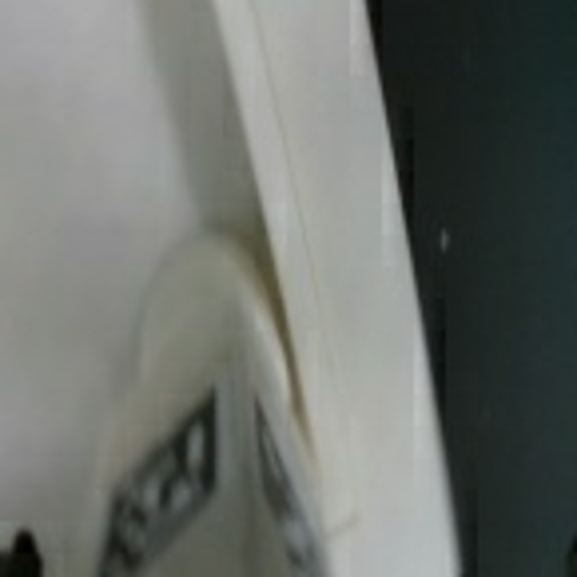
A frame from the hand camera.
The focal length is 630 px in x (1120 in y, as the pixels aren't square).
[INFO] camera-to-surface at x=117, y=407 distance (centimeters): 15.8
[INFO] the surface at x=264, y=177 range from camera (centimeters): 12.7
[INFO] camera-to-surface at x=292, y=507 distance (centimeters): 10.4
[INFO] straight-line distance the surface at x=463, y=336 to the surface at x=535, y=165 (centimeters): 3.2
